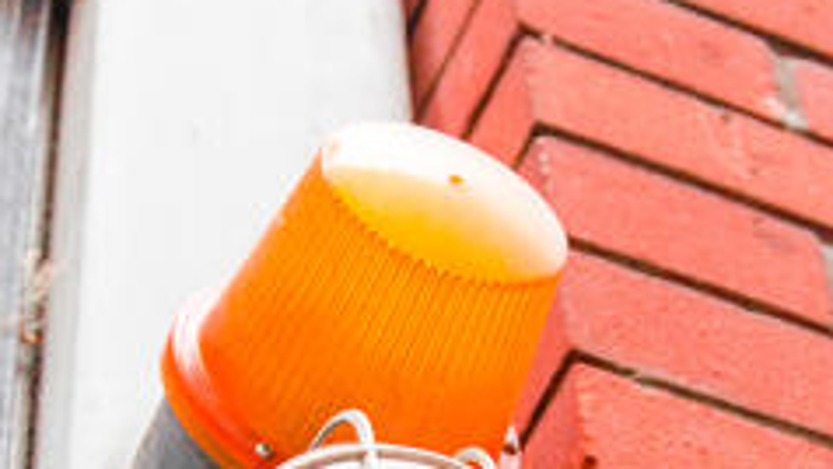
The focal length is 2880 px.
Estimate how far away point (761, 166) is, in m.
1.081
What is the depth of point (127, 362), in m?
0.995
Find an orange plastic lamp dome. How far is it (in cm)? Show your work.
Pixel: (372, 306)
Opposite edges: (183, 425), (544, 201)
Apparent span = √((544 - 183)² + (425 - 201)²) = 425 px
Actual span ≈ 12.9 cm
Depth = focal length · actual span / apparent span = 2880 · 12.9 / 425 = 87.4 cm
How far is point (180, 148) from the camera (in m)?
1.074
